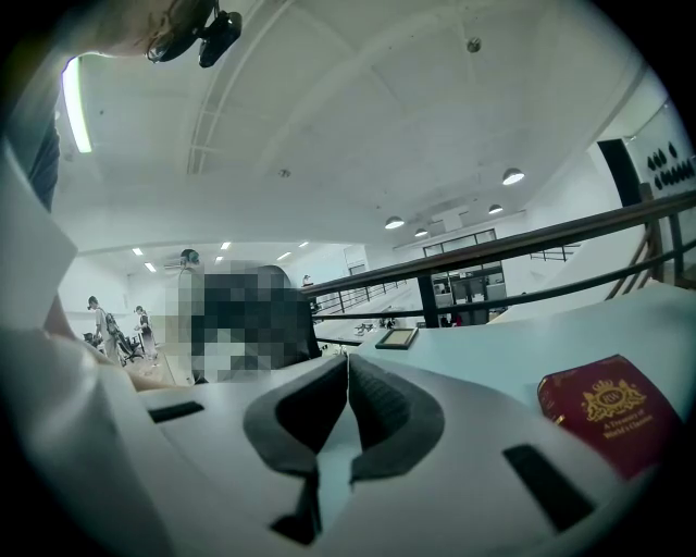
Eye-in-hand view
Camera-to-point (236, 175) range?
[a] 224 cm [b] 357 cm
a
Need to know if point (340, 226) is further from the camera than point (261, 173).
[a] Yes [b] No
a
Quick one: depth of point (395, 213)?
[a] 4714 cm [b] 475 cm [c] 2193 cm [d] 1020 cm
b
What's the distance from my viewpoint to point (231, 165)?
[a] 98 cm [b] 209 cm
b
